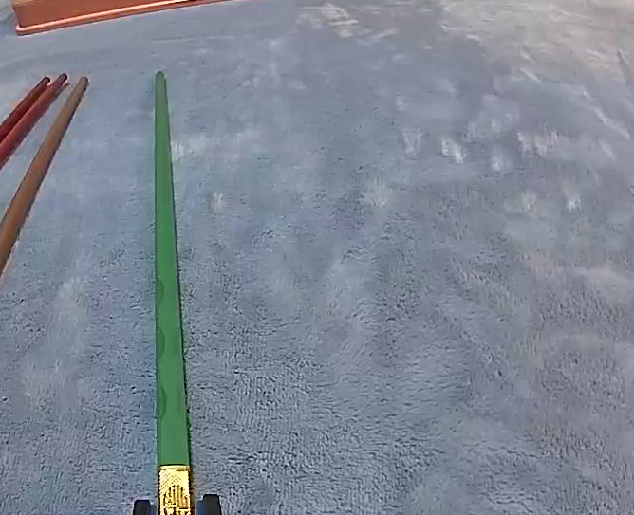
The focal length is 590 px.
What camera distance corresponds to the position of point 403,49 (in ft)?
0.935

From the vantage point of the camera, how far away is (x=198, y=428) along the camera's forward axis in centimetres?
13.3

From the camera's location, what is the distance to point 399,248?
0.178 m

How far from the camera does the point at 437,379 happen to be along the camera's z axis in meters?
0.143

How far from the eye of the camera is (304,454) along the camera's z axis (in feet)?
0.420

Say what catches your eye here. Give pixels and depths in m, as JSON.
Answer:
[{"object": "slim green chopstick", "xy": [164, 308], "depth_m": 0.157}]

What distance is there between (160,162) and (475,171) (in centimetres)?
11.4

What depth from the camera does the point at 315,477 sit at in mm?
124

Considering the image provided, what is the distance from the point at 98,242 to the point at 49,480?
8.5cm

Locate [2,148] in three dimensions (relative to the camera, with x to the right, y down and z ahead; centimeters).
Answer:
(-13.2, -5.3, 22.8)

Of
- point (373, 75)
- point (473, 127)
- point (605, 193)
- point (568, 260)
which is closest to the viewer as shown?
point (568, 260)

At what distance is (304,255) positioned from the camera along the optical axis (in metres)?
0.175

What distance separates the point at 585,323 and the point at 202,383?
0.355 feet

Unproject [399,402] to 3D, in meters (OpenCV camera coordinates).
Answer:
(0.020, 0.034, 0.138)

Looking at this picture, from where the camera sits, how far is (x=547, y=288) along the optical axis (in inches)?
6.54

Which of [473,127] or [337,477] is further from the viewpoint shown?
[473,127]

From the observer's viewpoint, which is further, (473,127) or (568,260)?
(473,127)
